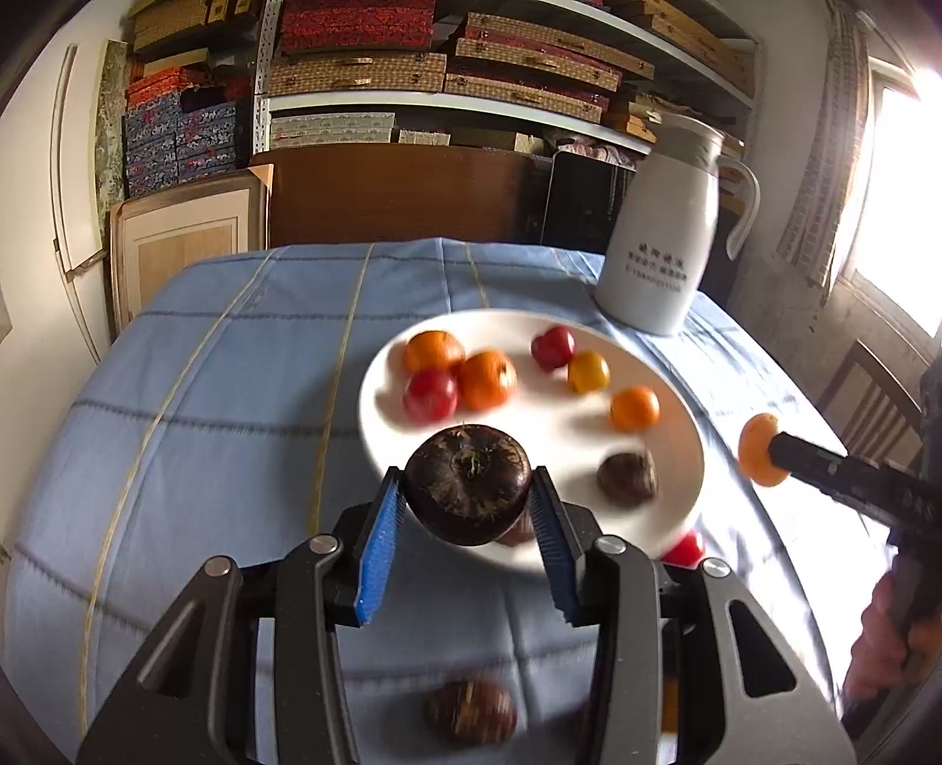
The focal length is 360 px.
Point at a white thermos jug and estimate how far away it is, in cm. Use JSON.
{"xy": [665, 226], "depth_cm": 36.0}
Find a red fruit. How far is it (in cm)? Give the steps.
Pixel: (430, 399)
Edges: (403, 396), (457, 396)
Size in pixels = 457 − 403 = 54 px
True size ≈ 3.6 cm
Depth = focal length × true size ÷ size in pixels = 360 × 3.6 ÷ 54 = 24.0 cm
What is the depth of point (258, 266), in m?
0.444
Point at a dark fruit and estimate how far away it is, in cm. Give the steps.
Pixel: (465, 484)
Edges: (425, 526), (513, 439)
Size in pixels = √((513 − 425)² + (526 − 439)²) = 124 px
True size ≈ 4.1 cm
Depth = focal length × true size ÷ size in pixels = 360 × 4.1 ÷ 124 = 11.9 cm
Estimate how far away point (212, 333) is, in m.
0.315
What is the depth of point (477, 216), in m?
1.074
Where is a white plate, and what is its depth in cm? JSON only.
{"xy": [564, 431], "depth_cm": 26.9}
